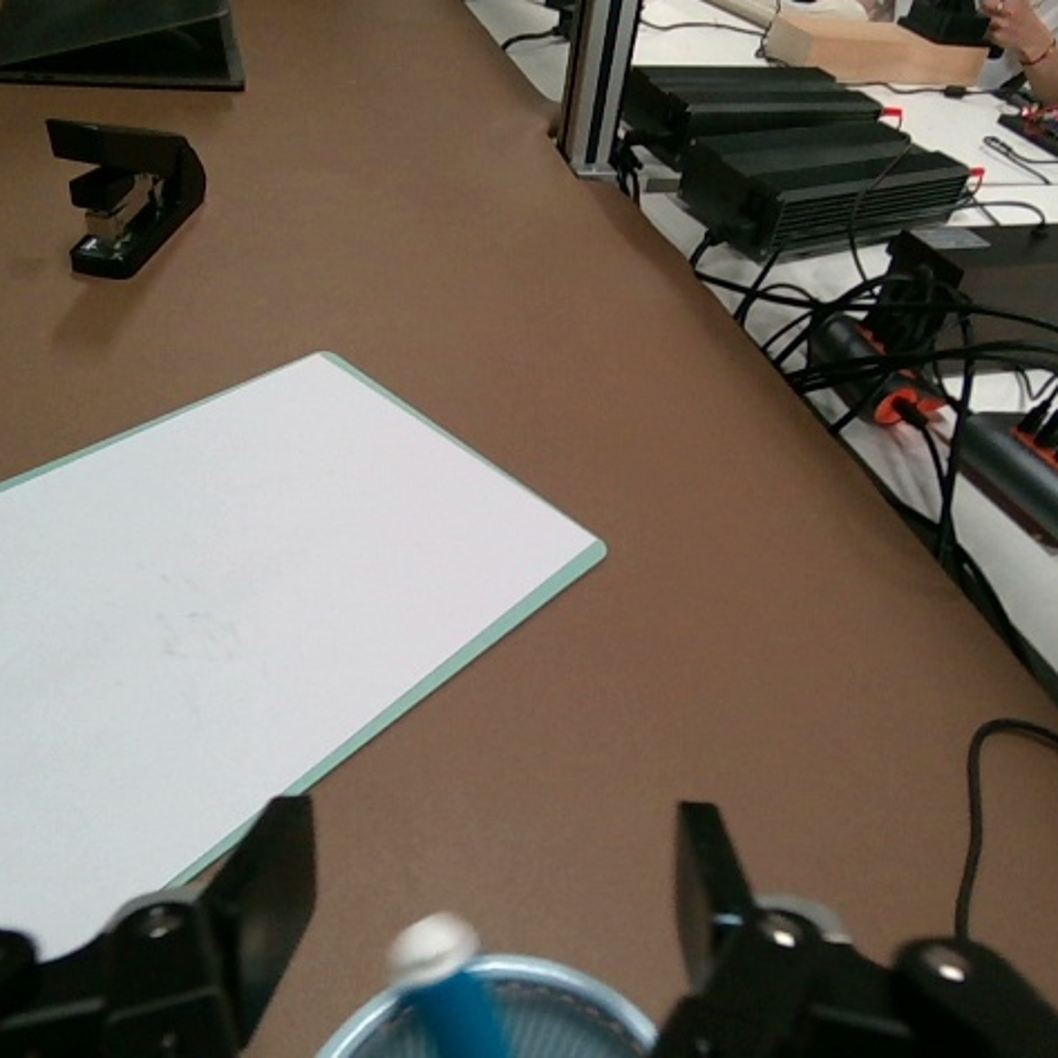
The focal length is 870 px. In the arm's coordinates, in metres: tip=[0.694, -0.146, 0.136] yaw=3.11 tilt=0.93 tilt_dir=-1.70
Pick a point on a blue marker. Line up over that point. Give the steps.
Blue marker: pixel (430, 956)
Where the gripper would land: (463, 1056)
Gap right in the image ≈ -0.012 m
Gap up in the image ≈ -0.004 m
Image right, in the arm's axes = (cos(yaw), sin(yaw)) = (cos(3.11), sin(3.11)) = (-1.000, 0.032)
Image up, in the arm's axes = (-sin(yaw), cos(yaw)) = (-0.032, -1.000)
Move = gap right × image right + gap up × image up = -0.012 × (-1.000, 0.032) + (-0.004) × (-0.032, -1.000) = (0.012, 0.004) m
New position = tip + move = (0.694, -0.146) + (0.012, 0.004) = (0.706, -0.142) m
Distance to move = √(0.012² + 0.004²) = 0.013 m
Lined up already (within 0.02 m)? 0.013 < 0.02, so yes
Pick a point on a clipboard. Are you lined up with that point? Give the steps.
Clipboard: pixel (142, 638)
Where the gripper would land: (463, 1056)
Gap right in the image ≈ -0.140 m
Gap up in the image ≈ 0.147 m
Image right, in the arm's axes = (cos(yaw), sin(yaw)) = (cos(3.11), sin(3.11)) = (-1.000, 0.032)
Image up, in the arm's axes = (-sin(yaw), cos(yaw)) = (-0.032, -1.000)
Move = gap right × image right + gap up × image up = -0.140 × (-1.000, 0.032) + 0.147 × (-0.032, -1.000) = (0.135, -0.151) m
New position = tip + move = (0.694, -0.146) + (0.135, -0.151) = (0.829, -0.297) m
Distance to move = √(0.135² + (-0.151)²) = 0.203 m
Lined up (within 0.02 m)? 0.203 ≥ 0.02, so no
